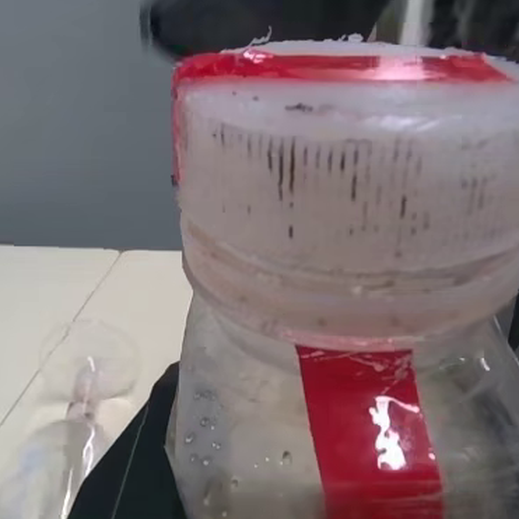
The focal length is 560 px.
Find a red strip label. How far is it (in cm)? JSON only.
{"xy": [381, 474], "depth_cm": 5.6}
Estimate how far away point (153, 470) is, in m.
0.06
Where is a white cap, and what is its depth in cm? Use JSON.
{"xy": [358, 207], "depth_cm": 5.4}
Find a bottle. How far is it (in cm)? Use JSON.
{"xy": [361, 452], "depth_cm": 5.7}
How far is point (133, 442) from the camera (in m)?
0.07
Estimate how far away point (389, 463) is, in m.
0.06
